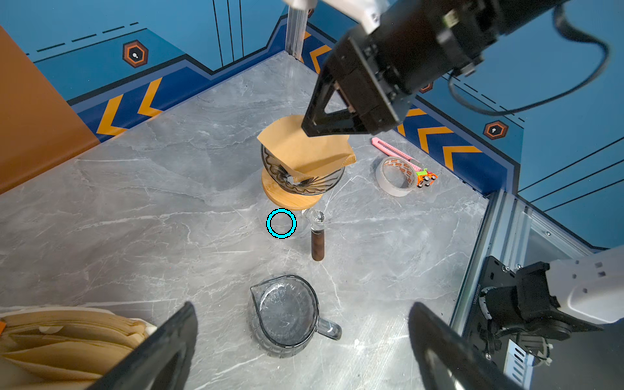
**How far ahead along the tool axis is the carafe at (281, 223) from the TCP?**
294 millimeters

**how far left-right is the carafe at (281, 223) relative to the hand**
left 39 millimeters

